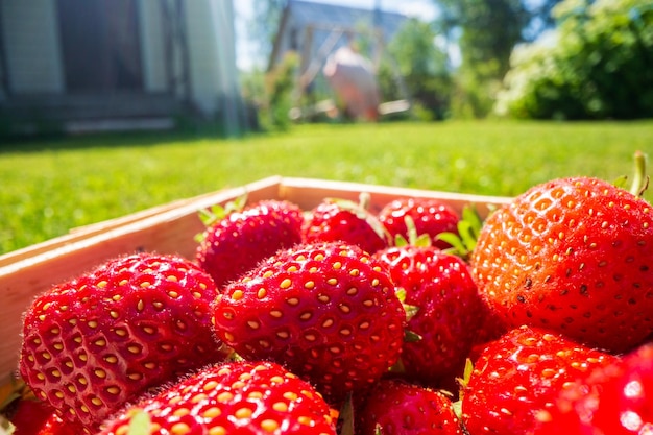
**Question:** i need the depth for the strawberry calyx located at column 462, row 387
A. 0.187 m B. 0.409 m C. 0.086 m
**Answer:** A

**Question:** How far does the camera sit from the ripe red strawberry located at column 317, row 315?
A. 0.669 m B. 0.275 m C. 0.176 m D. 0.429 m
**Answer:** C

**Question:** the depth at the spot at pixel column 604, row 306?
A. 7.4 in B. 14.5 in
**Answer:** A

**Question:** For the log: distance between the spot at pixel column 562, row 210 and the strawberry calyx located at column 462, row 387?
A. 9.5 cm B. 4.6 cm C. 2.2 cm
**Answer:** B

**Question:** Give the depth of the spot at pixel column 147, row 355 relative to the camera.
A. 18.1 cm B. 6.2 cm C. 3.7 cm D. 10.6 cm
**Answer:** A

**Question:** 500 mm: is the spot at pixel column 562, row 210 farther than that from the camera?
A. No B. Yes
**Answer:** A

